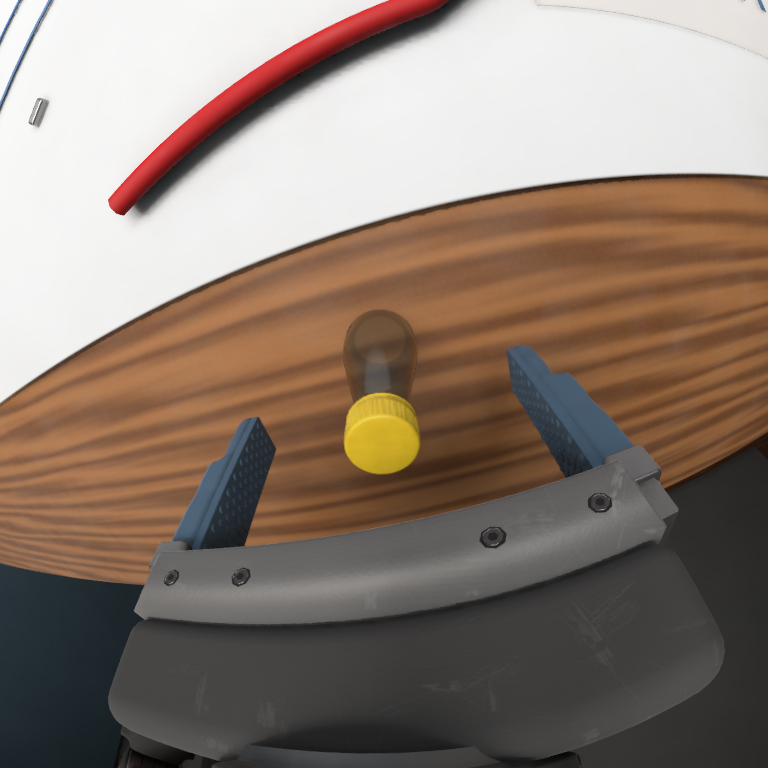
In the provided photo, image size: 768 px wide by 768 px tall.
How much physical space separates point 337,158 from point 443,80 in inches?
2.47

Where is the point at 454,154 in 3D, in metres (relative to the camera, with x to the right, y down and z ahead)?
(0.032, -0.105, 0.141)

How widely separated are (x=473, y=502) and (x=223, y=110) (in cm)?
27.9

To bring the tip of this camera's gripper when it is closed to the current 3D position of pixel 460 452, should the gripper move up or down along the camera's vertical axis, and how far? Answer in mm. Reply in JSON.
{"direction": "down", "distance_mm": 36}

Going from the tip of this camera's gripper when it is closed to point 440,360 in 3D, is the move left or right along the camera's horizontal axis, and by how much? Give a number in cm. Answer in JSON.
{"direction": "right", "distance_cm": 3.1}

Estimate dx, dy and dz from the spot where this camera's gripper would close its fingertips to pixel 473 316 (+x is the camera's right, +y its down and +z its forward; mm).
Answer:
(47, -44, 30)

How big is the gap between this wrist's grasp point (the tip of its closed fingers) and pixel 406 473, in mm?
96

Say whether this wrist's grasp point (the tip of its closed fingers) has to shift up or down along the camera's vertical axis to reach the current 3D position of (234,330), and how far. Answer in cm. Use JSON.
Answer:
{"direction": "up", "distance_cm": 3.7}

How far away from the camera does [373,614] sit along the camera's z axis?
0.051 metres

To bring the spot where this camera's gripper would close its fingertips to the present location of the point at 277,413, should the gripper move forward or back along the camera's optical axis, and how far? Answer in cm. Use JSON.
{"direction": "forward", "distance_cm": 5.7}

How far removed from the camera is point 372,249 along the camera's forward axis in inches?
6.60

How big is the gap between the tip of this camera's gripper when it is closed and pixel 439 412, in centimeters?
6.7

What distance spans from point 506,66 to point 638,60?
8.6cm

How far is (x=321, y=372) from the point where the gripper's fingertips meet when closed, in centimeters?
5.8

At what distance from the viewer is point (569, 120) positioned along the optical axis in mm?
129

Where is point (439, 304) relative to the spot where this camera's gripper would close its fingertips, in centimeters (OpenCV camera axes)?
(2.9, -4.9, 2.7)

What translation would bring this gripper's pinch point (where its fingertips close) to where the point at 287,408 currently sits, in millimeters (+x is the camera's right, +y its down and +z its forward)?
(-57, 6, 55)

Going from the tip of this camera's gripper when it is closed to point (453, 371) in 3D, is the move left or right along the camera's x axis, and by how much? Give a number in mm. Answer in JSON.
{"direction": "right", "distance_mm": 39}

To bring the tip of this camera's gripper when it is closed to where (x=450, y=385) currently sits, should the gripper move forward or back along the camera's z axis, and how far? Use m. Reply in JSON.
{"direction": "forward", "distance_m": 0.050}

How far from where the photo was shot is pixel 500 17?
0.103 metres
